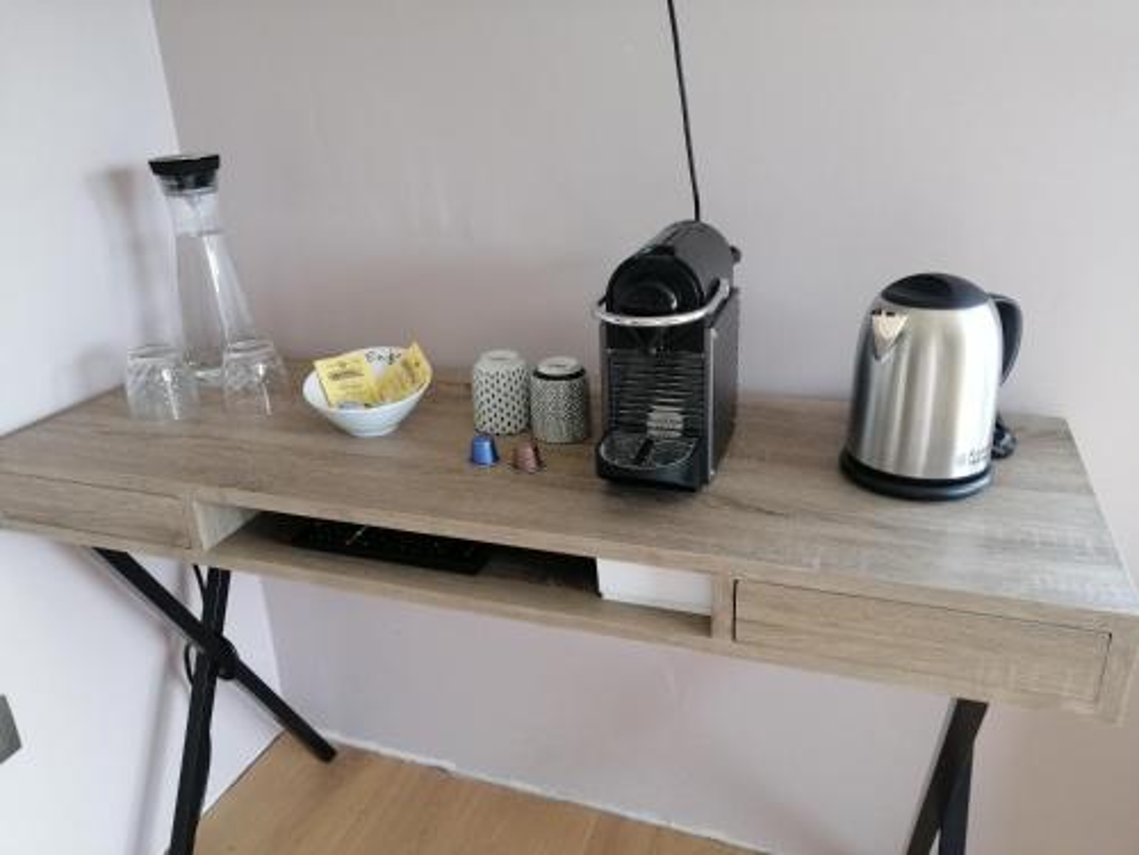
1. Please give distance of the glass carafe near column 203, row 263 from the white ceramic bowl near column 370, row 416.
1.2 feet
2. Can you tell how far the coffee machine drip tray is from the camera?
4.2 feet
3. Is the electric kettle or is the white ceramic bowl the farther one from the camera?
The white ceramic bowl
4. How much greater is the camera distance to the surface at column 96, row 169 than to the kettle lid near column 935, row 292?
1.4 feet
5. Tell me how far it is between the electric kettle near column 930, row 388 and the coffee machine drip tray near column 645, row 452.
0.9 feet
6. Depth estimate for the glass carafe, please.
5.4 feet
7. What's the camera-distance offset of the surface at column 777, row 306 beyond the surface at column 730, row 587?
1.0 feet
